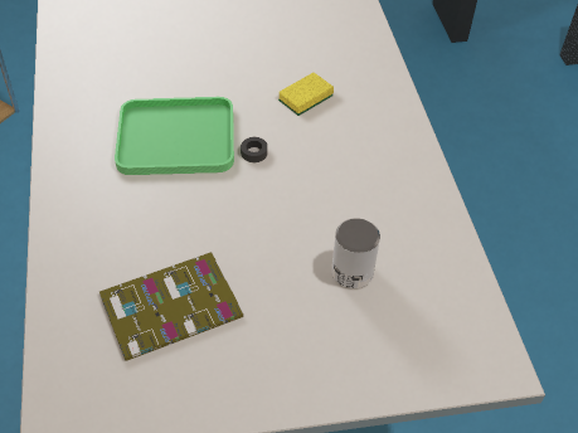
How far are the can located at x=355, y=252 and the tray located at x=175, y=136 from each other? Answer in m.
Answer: ~0.51 m
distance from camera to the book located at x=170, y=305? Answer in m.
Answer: ~1.36 m
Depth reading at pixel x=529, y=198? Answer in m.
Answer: ~2.52 m
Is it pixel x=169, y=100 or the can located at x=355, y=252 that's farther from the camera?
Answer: pixel x=169, y=100
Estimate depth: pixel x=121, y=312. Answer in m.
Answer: ~1.35 m
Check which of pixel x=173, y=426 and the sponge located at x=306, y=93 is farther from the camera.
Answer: the sponge located at x=306, y=93
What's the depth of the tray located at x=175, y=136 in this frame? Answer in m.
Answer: ~1.64 m
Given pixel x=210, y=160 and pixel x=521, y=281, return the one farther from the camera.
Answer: pixel x=521, y=281
